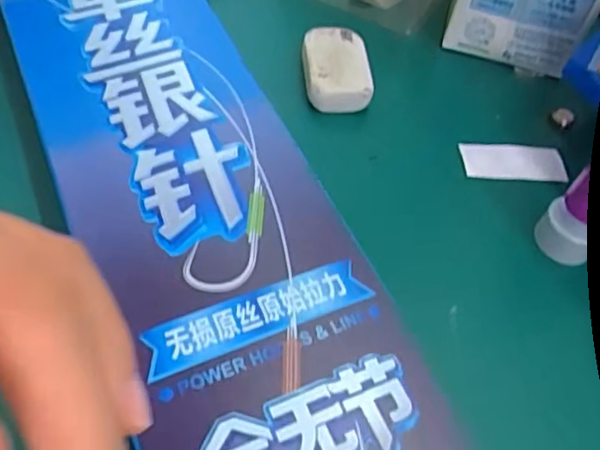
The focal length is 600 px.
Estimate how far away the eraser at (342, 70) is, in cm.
28.5
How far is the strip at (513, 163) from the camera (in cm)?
27.0
